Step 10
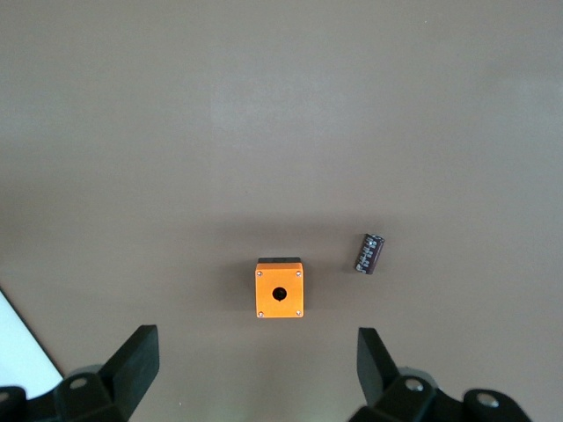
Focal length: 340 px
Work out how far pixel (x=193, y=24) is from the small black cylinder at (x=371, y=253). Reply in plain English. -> Approximately 44.4 cm.
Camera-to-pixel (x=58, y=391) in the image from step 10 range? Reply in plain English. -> Close to 10.3 cm.
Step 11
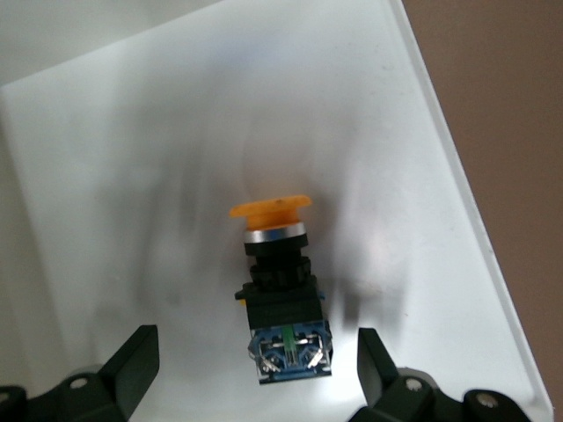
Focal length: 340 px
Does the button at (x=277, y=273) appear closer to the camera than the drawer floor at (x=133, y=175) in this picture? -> yes
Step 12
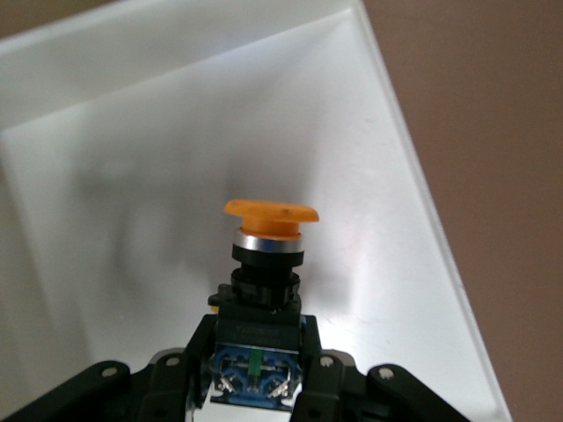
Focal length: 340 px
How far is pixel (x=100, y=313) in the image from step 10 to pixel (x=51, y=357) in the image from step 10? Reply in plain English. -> They're about 12.6 cm apart.
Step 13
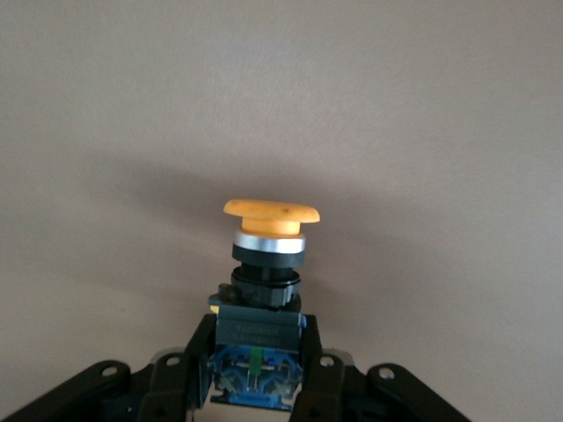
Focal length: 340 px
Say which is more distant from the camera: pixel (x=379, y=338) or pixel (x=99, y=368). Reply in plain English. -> Pixel (x=379, y=338) is the more distant one.
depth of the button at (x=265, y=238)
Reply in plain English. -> 12.6 cm from the camera.
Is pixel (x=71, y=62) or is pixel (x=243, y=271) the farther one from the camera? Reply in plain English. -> The farther one is pixel (x=71, y=62).
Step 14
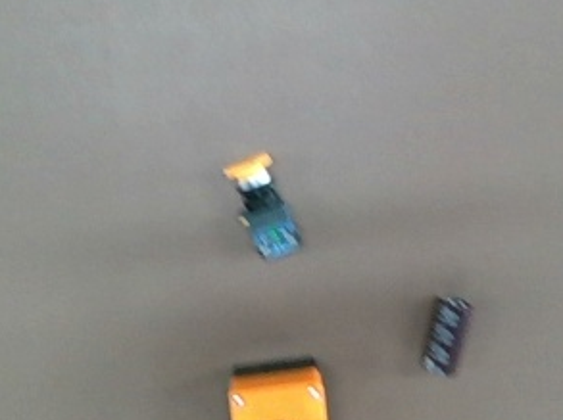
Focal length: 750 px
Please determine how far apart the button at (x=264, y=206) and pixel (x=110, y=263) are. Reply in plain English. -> Close to 13.7 cm.
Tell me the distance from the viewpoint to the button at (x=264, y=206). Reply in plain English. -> Looks like 59.8 cm.
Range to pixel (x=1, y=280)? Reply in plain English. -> Roughly 61.8 cm.
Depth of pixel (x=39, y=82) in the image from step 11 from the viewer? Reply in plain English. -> Close to 19.2 cm.
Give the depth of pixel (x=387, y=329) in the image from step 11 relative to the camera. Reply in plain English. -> 17.2 cm from the camera.
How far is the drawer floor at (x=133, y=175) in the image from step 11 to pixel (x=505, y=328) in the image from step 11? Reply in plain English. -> approx 20.7 cm
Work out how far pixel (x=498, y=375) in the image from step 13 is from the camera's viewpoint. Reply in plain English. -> The depth is 22.7 cm.
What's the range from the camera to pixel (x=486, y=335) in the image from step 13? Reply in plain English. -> 22.1 cm or so.
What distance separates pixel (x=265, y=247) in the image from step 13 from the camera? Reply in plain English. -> About 12.6 cm.
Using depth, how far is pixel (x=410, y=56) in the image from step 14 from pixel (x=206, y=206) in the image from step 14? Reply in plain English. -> Approximately 20.7 cm.
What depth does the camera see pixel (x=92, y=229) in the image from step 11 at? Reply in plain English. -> It's about 18.7 cm away.
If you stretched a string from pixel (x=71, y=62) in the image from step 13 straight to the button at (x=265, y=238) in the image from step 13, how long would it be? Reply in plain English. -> Approximately 15.8 cm.
